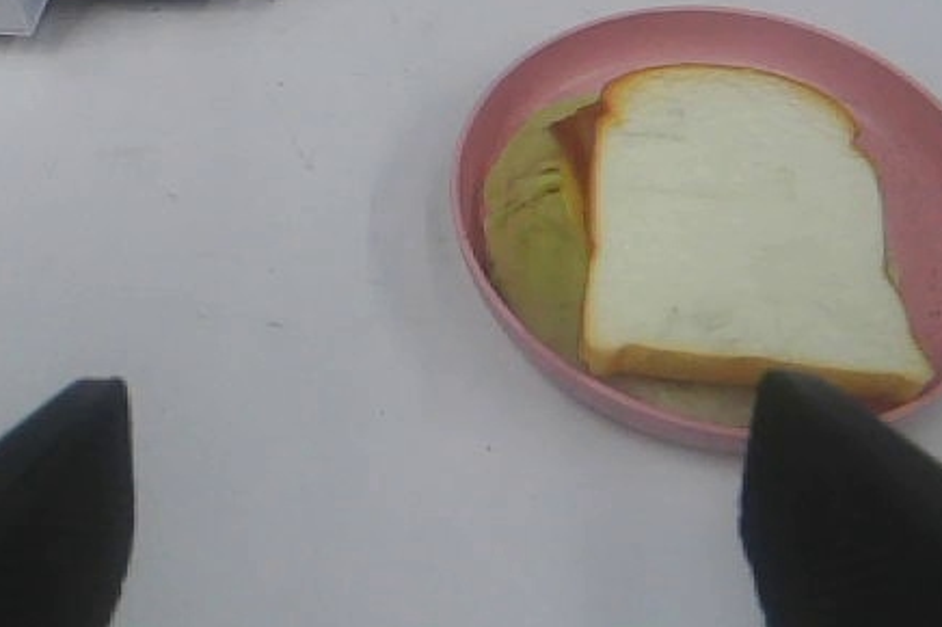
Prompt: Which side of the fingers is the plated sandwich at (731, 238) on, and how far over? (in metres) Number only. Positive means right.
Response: 0.107

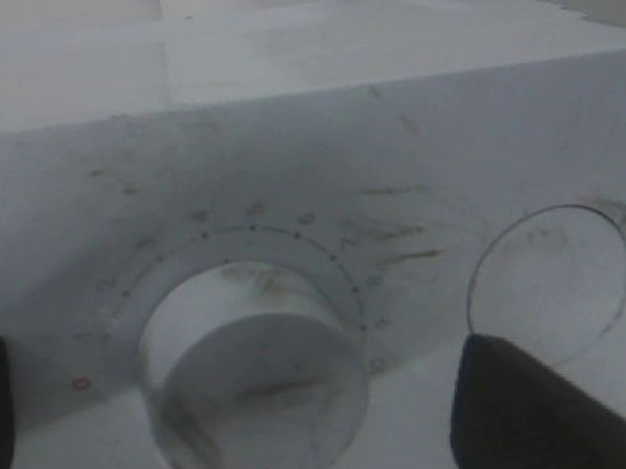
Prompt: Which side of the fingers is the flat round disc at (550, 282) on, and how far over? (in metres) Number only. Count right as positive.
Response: 0.063

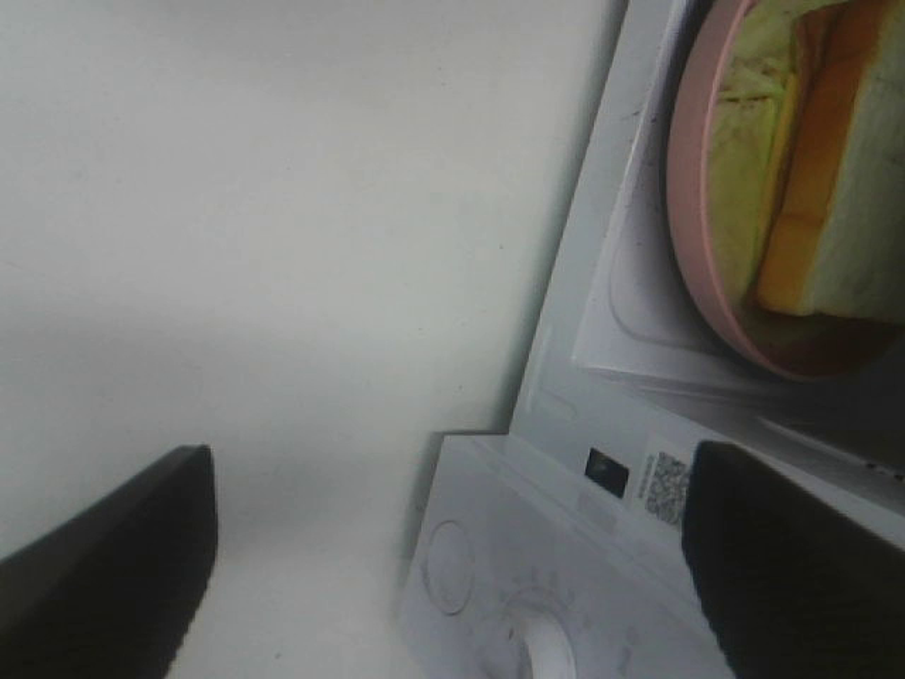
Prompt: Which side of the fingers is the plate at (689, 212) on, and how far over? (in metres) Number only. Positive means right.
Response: 0.097

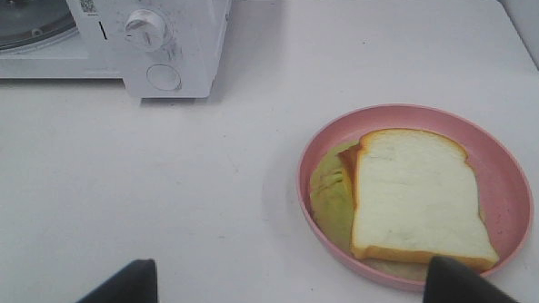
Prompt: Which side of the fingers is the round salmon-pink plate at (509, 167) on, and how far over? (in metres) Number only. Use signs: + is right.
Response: 0.214

